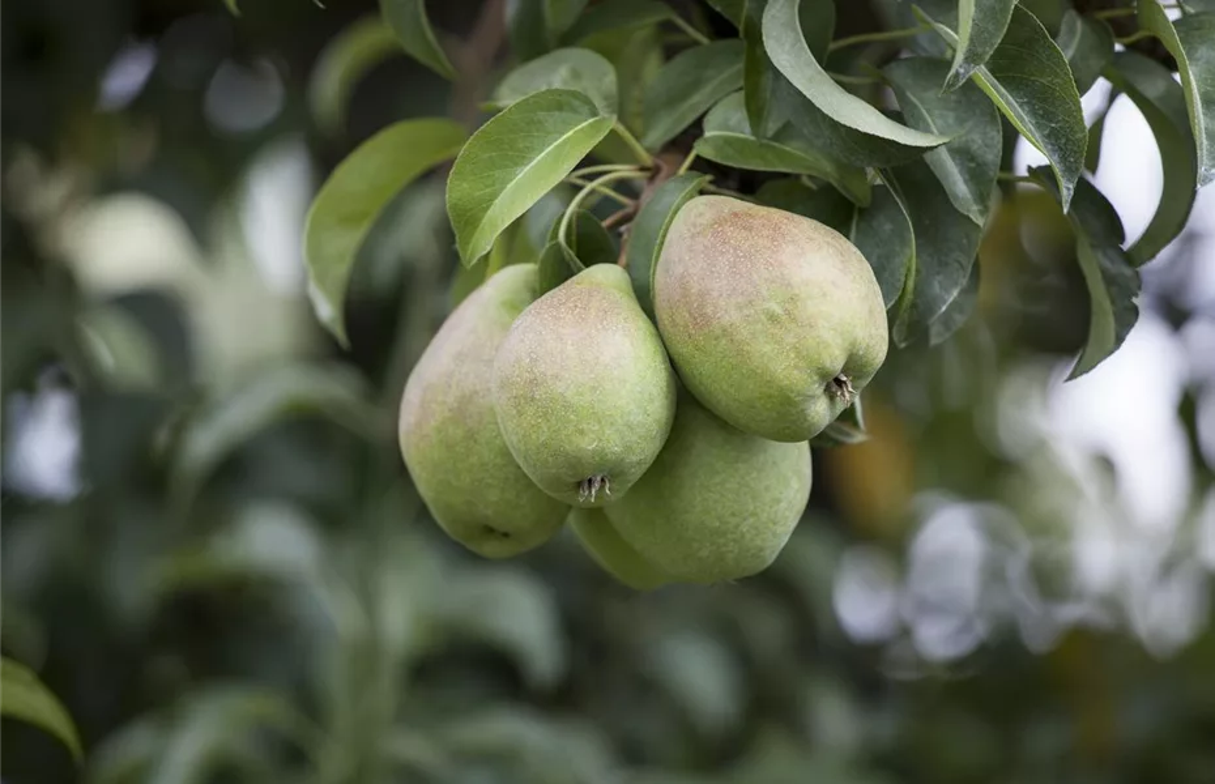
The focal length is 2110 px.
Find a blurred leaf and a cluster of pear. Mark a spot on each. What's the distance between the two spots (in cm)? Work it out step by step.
Blurred leaf: pixel (365, 205), depth ≈ 70.0 cm
Cluster of pear: pixel (627, 404), depth ≈ 55.9 cm
Gap across the image ≈ 10.8 cm
Depth gap = 70.0 - 55.9 = 14.1 cm
Distance = √(gap across the image² + depth gap²) = √(10.8² + 14.1²) = 17.8 cm
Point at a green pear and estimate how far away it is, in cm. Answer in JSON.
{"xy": [472, 429], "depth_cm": 60.2}
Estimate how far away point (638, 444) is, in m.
0.563
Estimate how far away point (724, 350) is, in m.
0.559
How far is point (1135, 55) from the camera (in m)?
0.645
